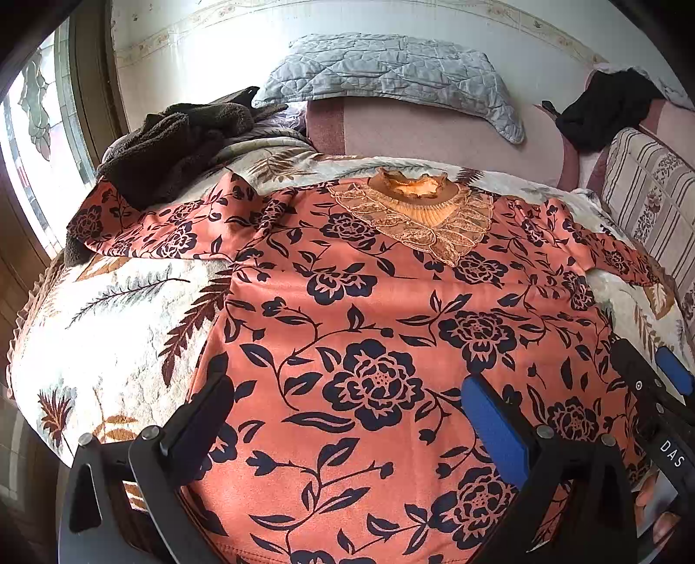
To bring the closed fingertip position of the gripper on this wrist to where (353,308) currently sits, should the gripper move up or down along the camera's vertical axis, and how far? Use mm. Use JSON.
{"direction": "up", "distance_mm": 25}

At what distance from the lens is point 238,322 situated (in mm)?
233

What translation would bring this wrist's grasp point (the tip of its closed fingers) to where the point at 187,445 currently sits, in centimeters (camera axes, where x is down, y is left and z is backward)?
(1.2, 5.0, 6.6)

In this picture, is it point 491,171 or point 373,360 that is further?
point 491,171

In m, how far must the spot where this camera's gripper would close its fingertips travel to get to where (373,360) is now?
0.08

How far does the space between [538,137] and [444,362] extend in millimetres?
712

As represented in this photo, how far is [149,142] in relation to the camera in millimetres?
362

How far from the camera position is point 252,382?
0.20m

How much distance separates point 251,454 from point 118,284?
12.32 inches

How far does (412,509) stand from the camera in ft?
0.45

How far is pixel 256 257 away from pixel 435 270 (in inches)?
8.03

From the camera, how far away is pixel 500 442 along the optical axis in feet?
0.23

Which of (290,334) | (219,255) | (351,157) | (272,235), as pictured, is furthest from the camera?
(351,157)

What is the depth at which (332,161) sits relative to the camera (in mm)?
527

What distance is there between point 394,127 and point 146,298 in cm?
61.0

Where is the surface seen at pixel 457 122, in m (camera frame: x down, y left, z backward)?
(-0.421, -0.266, -0.500)

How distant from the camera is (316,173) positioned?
1.576ft

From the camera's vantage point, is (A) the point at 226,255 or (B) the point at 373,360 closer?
(B) the point at 373,360

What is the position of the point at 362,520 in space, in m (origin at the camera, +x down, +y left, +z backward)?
(0.151, -0.011, -0.134)

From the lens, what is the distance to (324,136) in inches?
22.76

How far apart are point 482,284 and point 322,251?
0.18 m

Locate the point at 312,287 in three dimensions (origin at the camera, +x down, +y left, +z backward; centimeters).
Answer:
(-1.0, 3.3, -25.2)

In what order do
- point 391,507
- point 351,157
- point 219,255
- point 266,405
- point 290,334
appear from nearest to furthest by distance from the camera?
point 391,507, point 266,405, point 290,334, point 219,255, point 351,157

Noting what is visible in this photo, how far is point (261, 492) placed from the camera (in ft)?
0.47

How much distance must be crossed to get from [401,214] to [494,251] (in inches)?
5.65

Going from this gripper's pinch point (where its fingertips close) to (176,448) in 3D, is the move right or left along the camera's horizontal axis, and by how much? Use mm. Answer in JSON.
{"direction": "left", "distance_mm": 51}

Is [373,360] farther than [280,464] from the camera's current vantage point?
Yes
